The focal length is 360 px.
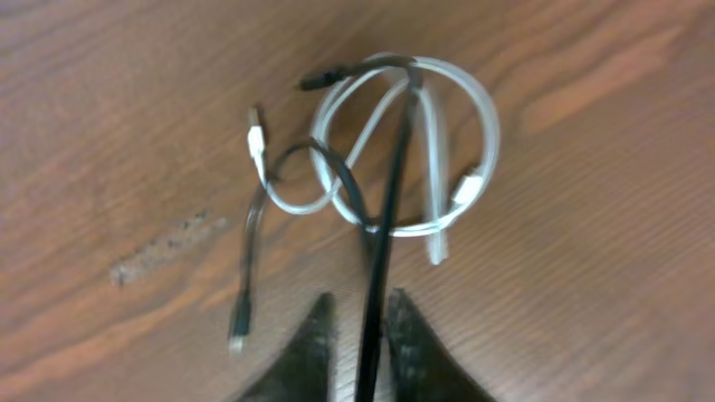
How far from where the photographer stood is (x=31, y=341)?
0.751 feet

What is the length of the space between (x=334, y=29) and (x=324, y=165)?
0.296 feet

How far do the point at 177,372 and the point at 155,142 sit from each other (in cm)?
14.6

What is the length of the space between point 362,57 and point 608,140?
15.7cm

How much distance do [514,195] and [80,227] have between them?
0.275 metres

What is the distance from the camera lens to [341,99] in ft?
0.752

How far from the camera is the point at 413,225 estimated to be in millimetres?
218

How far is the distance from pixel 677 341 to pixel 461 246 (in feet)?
0.418

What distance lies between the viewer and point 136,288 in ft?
0.746

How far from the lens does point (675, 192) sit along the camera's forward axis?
0.208 metres

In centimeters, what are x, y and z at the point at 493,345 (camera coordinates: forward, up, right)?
(20.7, -8.4, 8.0)

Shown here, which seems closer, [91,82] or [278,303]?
[278,303]

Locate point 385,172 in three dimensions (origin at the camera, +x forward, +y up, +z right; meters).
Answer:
(0.222, 0.016, 0.019)

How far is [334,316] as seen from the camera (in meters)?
0.215

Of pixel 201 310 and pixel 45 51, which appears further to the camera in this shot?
pixel 45 51

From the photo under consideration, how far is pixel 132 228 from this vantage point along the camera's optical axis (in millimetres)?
232

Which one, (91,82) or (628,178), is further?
(91,82)

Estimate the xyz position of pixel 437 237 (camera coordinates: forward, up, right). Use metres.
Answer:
(0.216, -0.023, 0.049)

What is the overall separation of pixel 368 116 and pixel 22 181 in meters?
0.235

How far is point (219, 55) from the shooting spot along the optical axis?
0.787 feet

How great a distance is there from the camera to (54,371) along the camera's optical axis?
0.226 meters
